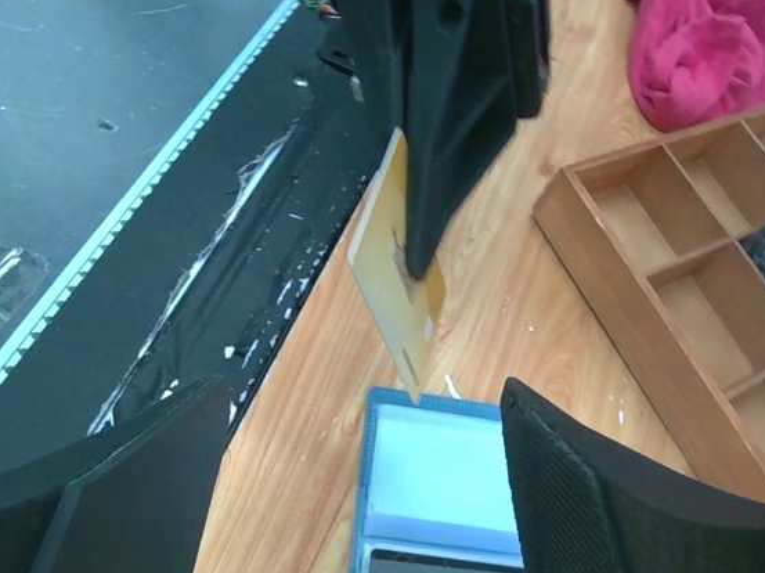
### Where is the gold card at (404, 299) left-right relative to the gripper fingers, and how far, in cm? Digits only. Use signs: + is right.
1.4

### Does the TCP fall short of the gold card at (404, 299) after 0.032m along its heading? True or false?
True.

